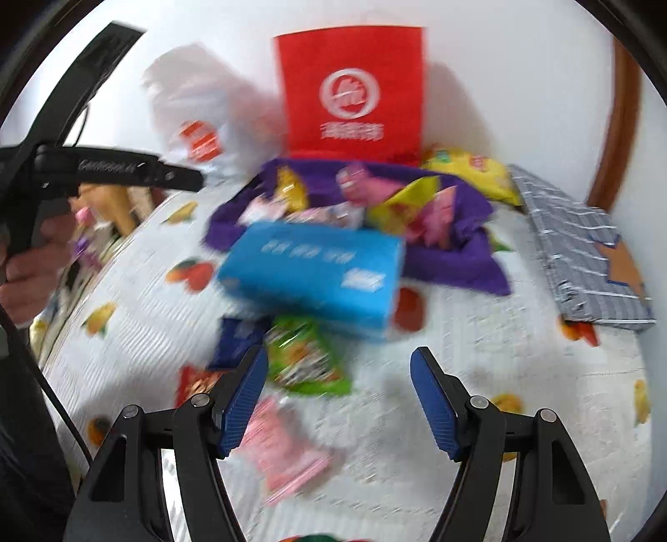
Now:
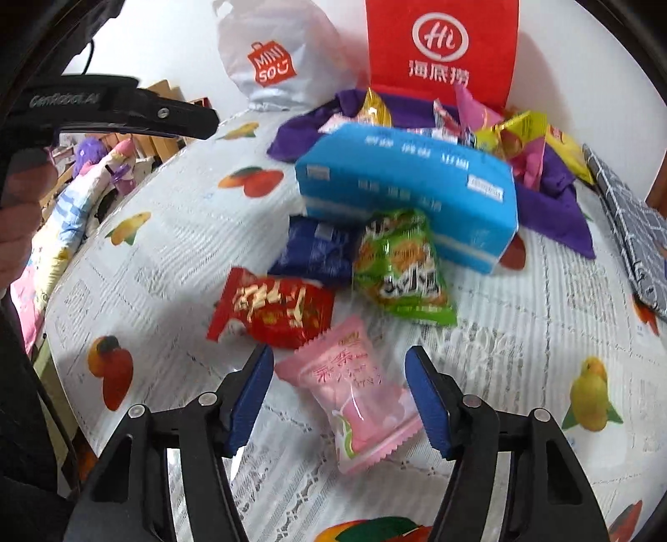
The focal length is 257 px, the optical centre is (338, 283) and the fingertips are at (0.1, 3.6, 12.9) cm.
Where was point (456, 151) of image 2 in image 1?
[345, 243]
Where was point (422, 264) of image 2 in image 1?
[309, 357]
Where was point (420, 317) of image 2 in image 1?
[321, 391]
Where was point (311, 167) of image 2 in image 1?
[225, 279]
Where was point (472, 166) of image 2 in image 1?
[357, 256]
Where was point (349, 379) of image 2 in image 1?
[262, 444]
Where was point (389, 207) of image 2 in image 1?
[287, 307]
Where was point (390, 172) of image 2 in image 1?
[282, 281]
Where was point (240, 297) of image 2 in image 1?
[189, 391]
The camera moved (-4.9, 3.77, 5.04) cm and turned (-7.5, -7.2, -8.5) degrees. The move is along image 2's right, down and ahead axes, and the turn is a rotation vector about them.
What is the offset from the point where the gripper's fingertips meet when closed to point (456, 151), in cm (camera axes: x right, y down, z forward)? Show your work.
Same point in image 1: (345, 243)
Lens distortion: too large to triangulate
Estimated depth ~ 15.8 cm
Right of the camera ~ 8.7 cm
Down from the camera ~ -9.8 cm
From the fingertips = (right, down, depth) - fingertips = (8.7, -9.8, 15.8) - (0.1, 3.6, 12.9) = (8.6, -13.4, 2.9) cm
Would the fingertips close on that exact spot? no
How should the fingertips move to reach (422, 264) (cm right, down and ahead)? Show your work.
Same point in image 1: (309, 357)
Lens distortion: small
With the camera's turn undone = (309, 357) rotated by (7.5, 7.2, 8.5) degrees = (334, 319)
Parallax in x = 334 - 422 = -88 px
Pixels from centre = 334 - 338 = -4 px
Depth = (focal length * move right - pixels from centre * move ahead) / parallax = (257 * (-4.9) - (-4) * 5.04) / (-88) = (-1259.3 - (-20.16)) / (-88) = -1239.14 / (-88) = 14.1 cm
Right of the camera ~ 4.8 cm
Down from the camera ~ -1.1 cm
From the fingertips = (right, down, depth) - fingertips = (4.8, -1.1, 14.1) - (0.1, 3.6, 12.9) = (4.7, -4.7, 1.2) cm
Would the fingertips close on that exact spot? no
